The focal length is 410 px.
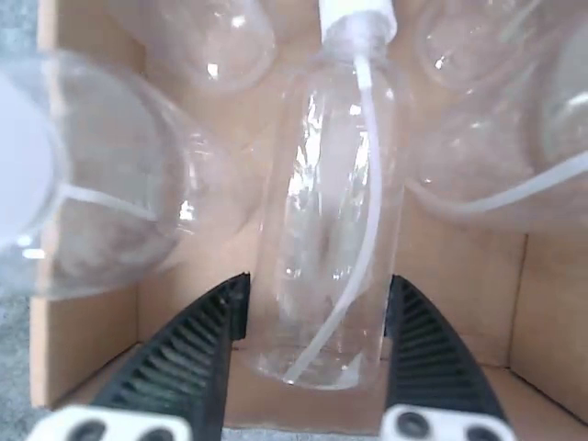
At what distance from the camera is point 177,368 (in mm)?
90

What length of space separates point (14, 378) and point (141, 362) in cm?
11.2

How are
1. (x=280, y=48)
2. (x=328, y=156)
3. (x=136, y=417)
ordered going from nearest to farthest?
(x=136, y=417) < (x=328, y=156) < (x=280, y=48)

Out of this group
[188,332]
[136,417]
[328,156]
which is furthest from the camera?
[328,156]

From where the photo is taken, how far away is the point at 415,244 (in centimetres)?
18.2

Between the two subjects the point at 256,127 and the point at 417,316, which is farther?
the point at 256,127

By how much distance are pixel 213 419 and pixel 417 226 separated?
0.123 m

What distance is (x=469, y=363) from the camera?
94 millimetres

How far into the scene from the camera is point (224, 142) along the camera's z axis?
181 mm

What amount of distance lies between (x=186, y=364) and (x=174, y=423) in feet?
0.056

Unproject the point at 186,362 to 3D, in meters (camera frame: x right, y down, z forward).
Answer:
(-0.026, 0.031, 0.092)

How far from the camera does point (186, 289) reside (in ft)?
0.614

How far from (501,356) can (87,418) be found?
0.164 meters

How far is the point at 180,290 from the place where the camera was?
0.187 metres

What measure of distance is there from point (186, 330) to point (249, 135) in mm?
102

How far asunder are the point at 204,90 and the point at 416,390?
14.6 centimetres

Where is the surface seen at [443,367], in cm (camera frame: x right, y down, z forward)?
(3.1, 3.3, 9.3)

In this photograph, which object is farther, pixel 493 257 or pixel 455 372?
pixel 493 257

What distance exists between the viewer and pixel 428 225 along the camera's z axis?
0.181 m

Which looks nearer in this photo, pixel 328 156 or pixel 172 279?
pixel 328 156

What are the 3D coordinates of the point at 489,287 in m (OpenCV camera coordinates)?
(0.080, 0.028, 0.178)

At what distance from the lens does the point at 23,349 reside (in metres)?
0.163

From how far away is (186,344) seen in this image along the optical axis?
0.097m
